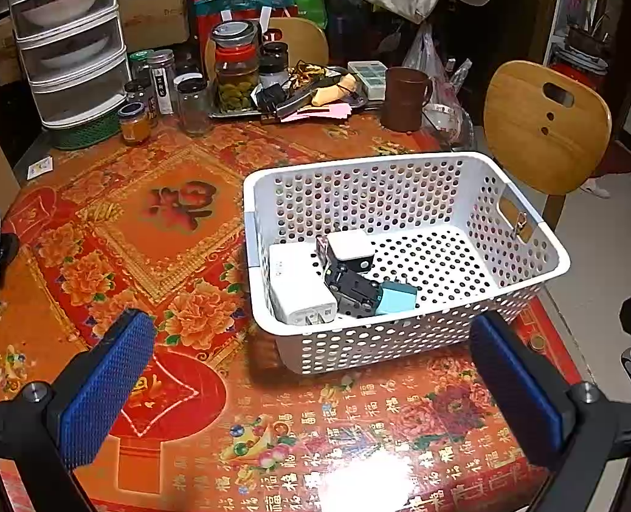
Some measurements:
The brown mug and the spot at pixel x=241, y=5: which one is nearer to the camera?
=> brown mug
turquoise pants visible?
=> no
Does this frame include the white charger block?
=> yes
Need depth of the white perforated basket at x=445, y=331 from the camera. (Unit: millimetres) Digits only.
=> 340
